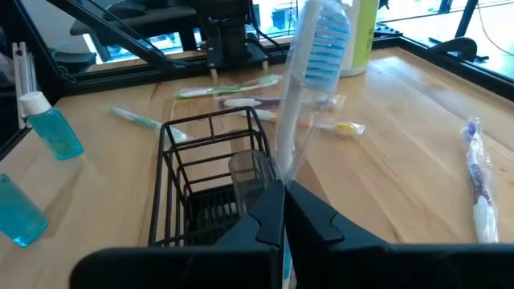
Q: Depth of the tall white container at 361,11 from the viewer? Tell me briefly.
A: That's 41.9 centimetres.
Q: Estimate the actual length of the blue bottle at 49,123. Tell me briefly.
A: Roughly 9.3 centimetres.
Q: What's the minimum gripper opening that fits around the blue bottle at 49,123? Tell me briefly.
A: Probably around 3.8 centimetres.
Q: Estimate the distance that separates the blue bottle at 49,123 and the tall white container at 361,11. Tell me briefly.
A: About 47.7 centimetres apart.
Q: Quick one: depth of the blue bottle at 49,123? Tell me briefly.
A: Its depth is about 32.0 centimetres.
